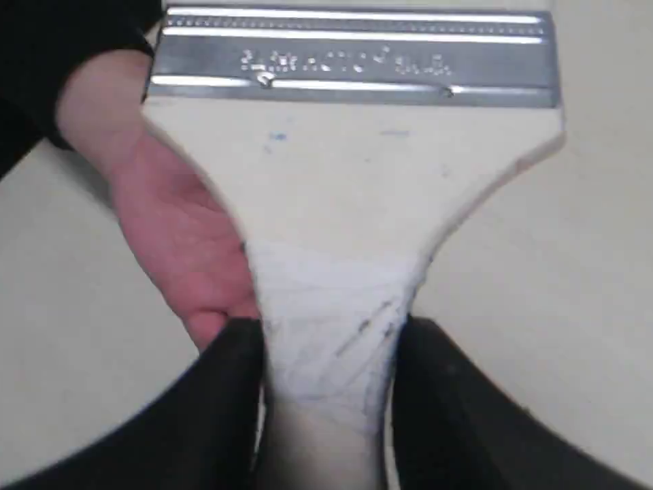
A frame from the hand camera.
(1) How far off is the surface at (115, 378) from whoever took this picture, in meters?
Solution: Roughly 0.440 meters.
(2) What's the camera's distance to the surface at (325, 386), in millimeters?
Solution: Roughly 100 millimeters.
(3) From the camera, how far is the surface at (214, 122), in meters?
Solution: Roughly 0.110 meters.
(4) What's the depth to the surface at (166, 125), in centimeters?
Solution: Roughly 11.0 centimeters.
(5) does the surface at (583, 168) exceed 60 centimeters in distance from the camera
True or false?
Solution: False.
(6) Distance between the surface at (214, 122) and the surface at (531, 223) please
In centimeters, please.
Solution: Roughly 33.5 centimeters.
